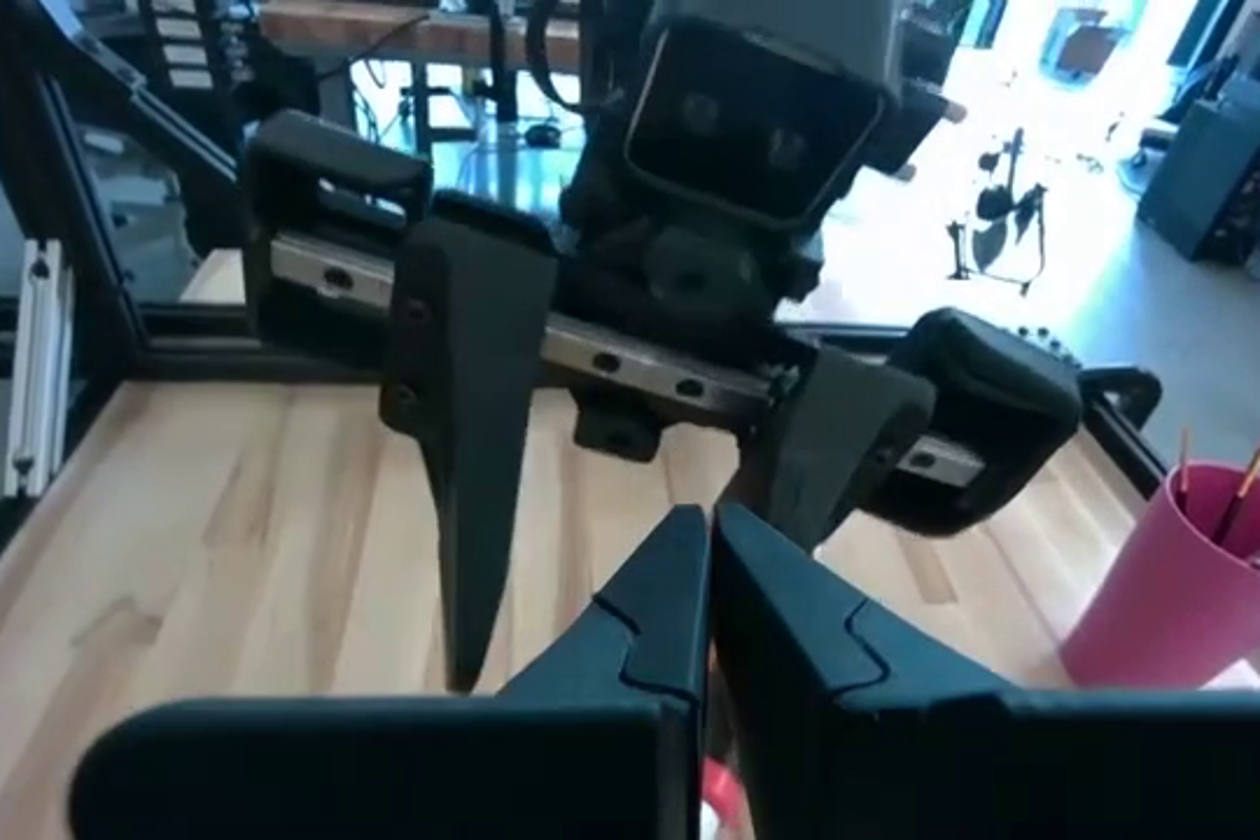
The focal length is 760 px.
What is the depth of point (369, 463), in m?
0.49
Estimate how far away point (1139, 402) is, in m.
0.61
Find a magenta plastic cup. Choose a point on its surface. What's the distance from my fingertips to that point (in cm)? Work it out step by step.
Where the fingertips would meet: at (725, 542), depth ≈ 10.9 cm
Magenta plastic cup: at (1209, 591), depth ≈ 33.7 cm
Forward = object depth - fingertip depth = 33.7 - 10.9 = 22.8 cm
Right of the fingertips ≈ 24.0 cm
Down from the fingertips ≈ 6.2 cm
Total distance = √(forward² + right² + down²) = √(22.8² + 24.0² + 6.2²) = 33.7 cm
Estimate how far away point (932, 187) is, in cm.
295.4
